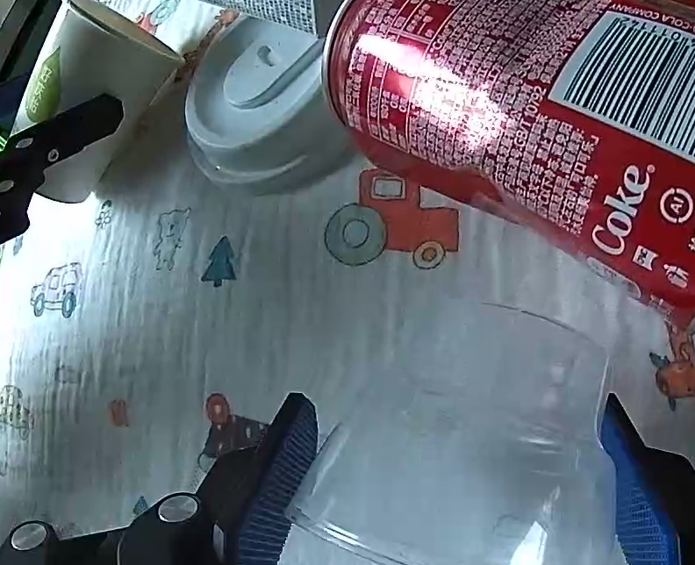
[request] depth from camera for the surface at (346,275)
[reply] 17.1 cm.
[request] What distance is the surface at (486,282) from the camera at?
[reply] 14.9 cm.
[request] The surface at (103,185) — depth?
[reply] 25.3 cm.
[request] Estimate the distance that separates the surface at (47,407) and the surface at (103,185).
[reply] 11.3 cm.
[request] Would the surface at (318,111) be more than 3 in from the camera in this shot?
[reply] Yes.
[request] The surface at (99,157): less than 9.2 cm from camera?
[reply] No.
